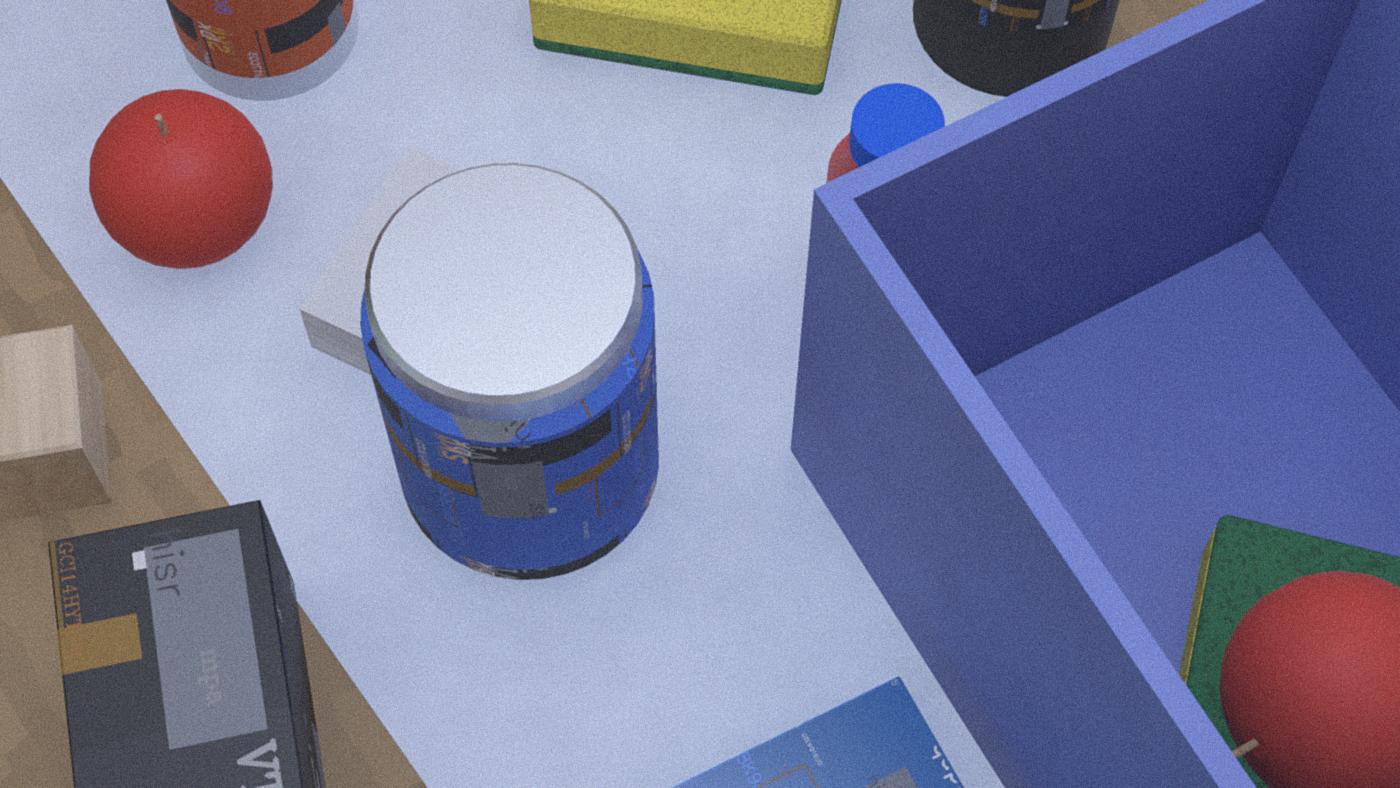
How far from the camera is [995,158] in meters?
0.67

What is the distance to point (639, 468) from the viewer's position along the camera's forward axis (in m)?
0.74

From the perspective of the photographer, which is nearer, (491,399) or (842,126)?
(491,399)

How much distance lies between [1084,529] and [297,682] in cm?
26.7

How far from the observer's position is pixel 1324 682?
65.1cm

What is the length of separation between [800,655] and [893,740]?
48 mm

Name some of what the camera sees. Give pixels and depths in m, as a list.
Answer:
- jar (515, 368): 0.661 m

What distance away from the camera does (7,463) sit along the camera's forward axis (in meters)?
0.75

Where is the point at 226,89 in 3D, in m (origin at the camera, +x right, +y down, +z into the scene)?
(-0.177, -0.114, 0.858)

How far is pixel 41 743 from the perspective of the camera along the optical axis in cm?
74.8

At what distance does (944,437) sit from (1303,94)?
0.20m

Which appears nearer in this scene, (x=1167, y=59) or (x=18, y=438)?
(x=1167, y=59)

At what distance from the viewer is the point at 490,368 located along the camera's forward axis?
661 millimetres

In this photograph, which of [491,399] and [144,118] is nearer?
[491,399]

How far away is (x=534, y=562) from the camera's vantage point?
29.69 inches

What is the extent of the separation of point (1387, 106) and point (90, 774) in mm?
445

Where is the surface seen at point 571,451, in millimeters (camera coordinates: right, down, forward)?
(-38, 17, 688)

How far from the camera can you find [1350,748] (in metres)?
0.65
